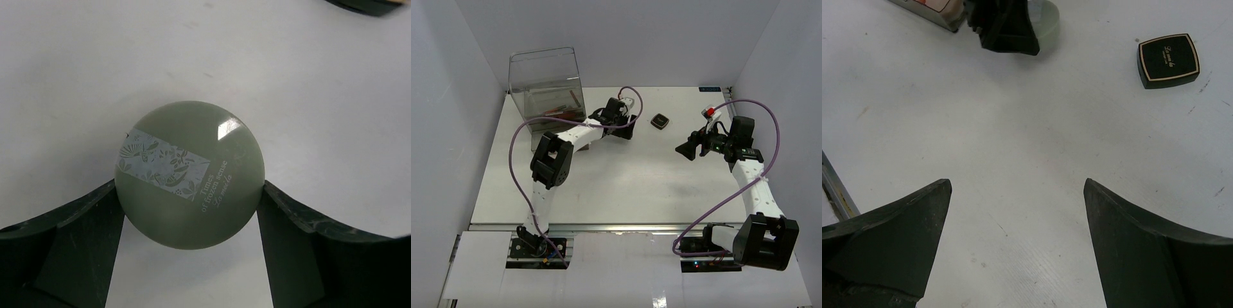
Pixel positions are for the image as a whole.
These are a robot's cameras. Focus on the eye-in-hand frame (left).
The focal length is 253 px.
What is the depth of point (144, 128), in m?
0.121
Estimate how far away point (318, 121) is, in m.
0.180
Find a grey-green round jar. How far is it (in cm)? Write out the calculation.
Pixel: (189, 173)
Edges: (115, 175), (264, 175)
Apparent size = 264 − 115 = 149 px
Real size ≈ 7.3 cm
Depth = focal length × real size / apparent size = 253 × 7.3 / 149 = 12.4 cm
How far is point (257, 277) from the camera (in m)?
0.192
